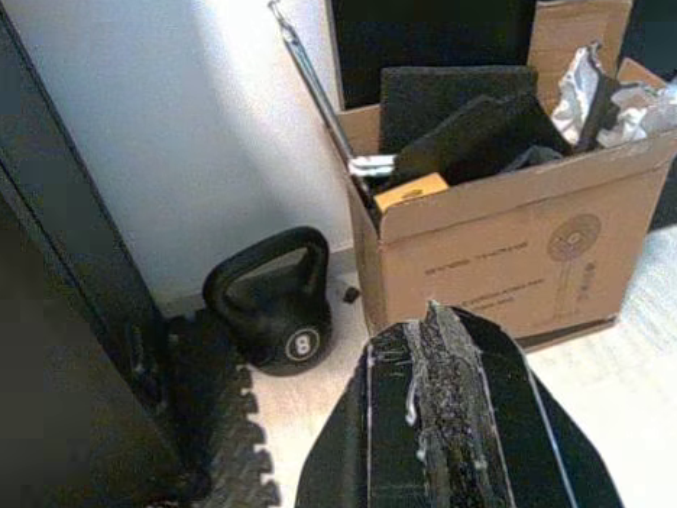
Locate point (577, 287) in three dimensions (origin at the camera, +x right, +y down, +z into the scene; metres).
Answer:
(0.355, 0.049, 0.856)

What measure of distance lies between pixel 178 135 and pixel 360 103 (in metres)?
0.280

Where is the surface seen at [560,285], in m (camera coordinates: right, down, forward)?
(0.323, 0.046, 0.840)

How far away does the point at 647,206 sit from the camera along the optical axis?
0.781 meters

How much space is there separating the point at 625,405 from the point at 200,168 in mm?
736

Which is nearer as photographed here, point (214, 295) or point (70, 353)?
point (70, 353)

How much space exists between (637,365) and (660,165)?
0.337 meters

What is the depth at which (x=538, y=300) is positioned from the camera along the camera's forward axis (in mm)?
852

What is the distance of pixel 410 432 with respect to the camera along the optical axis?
0.069 m

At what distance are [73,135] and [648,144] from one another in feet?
2.482

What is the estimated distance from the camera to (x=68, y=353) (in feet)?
1.995

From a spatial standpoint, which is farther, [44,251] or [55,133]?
[55,133]

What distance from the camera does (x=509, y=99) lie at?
2.299ft

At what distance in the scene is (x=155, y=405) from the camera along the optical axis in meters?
0.728

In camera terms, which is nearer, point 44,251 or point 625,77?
point 44,251

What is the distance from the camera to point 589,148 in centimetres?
70.5

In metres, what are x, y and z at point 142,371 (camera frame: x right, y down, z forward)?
(-0.231, 0.139, 0.708)

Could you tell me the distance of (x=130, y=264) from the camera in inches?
36.82

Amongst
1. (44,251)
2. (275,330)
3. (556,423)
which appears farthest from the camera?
(275,330)

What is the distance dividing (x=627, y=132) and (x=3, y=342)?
0.704 meters

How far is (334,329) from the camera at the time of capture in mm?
1020

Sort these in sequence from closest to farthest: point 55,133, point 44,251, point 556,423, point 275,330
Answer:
1. point 556,423
2. point 44,251
3. point 55,133
4. point 275,330

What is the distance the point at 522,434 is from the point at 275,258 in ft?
2.739
